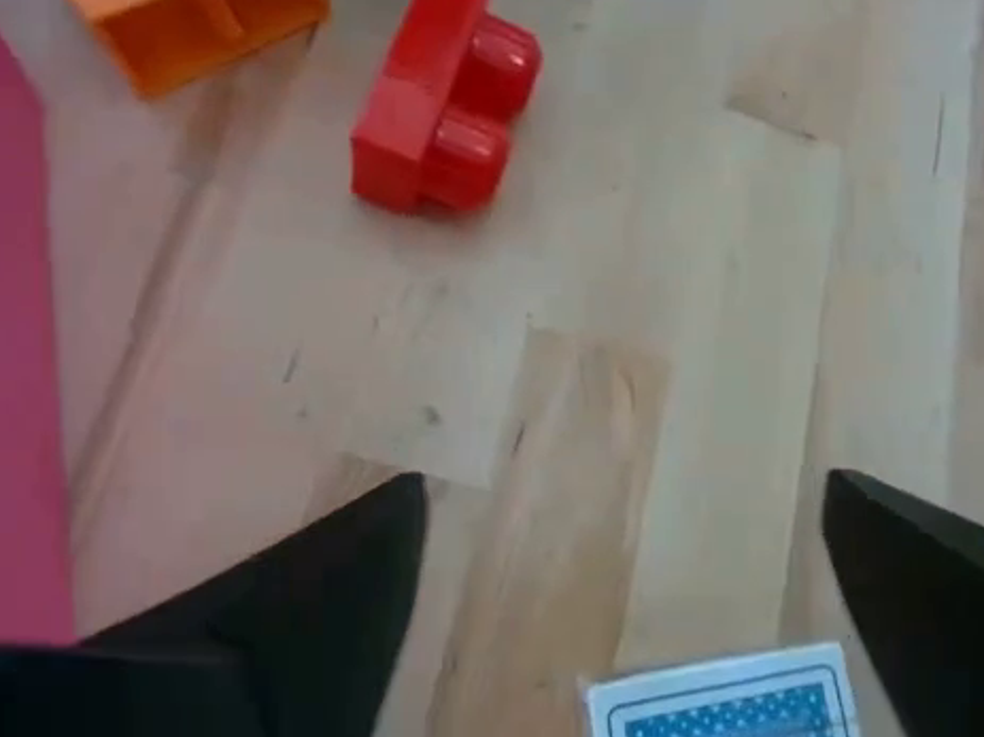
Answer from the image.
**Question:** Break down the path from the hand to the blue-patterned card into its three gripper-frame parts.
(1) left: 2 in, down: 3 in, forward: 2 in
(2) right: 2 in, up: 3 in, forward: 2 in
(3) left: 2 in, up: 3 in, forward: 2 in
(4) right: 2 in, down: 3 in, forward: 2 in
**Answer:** 4

